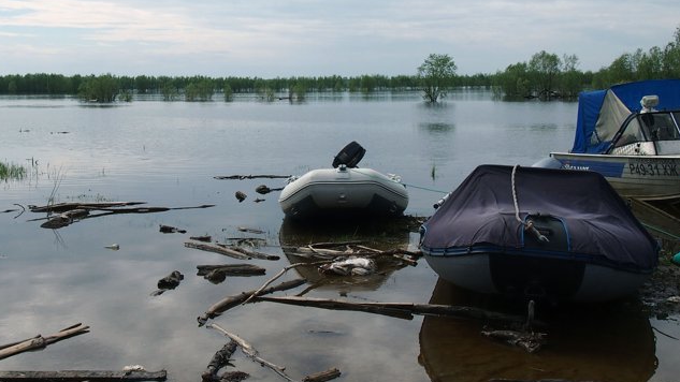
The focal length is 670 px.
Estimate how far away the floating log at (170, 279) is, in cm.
875.0
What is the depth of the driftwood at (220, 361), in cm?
621.1
